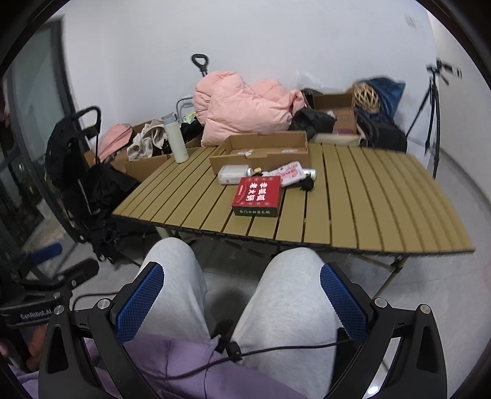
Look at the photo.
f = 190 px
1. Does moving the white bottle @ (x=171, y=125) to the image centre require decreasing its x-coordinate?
no
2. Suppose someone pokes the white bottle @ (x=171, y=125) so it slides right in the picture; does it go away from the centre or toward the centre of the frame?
toward the centre
